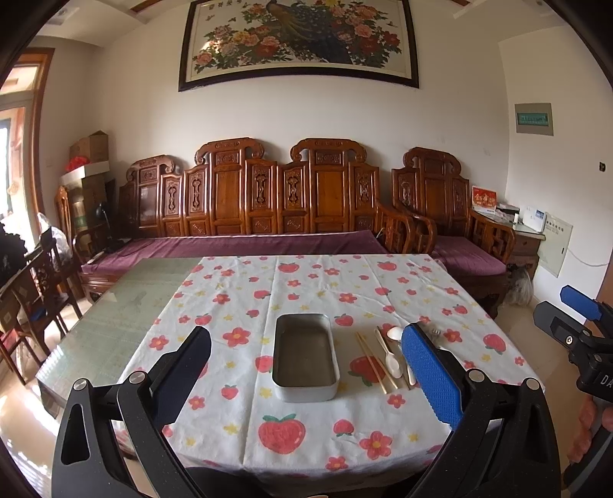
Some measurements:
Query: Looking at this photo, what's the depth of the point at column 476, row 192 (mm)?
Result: Approximately 1498 mm.
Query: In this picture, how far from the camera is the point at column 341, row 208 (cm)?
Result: 156 cm or so.
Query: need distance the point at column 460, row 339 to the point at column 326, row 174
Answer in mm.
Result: They're about 1310 mm apart.
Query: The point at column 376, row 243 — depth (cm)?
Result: The point at column 376, row 243 sits about 139 cm away.
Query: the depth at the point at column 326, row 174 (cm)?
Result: It's about 151 cm away.
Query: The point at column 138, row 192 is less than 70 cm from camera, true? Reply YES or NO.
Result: NO
